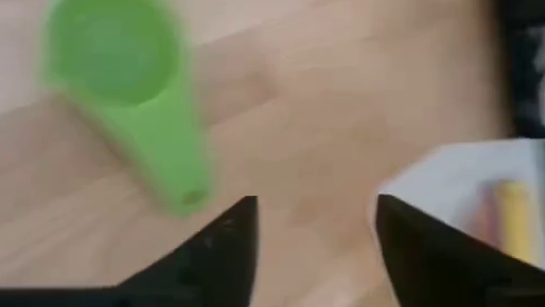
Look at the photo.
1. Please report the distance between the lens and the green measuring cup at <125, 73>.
It's 18.4 centimeters away.
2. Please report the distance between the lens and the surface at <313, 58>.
It's 27.0 centimeters away.
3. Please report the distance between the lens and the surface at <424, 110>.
It's 34.7 centimeters away.
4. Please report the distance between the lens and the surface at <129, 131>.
It's 18.1 centimeters away.
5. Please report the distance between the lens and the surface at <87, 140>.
It's 19.4 centimeters away.
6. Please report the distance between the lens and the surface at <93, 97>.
It's 16.8 centimeters away.
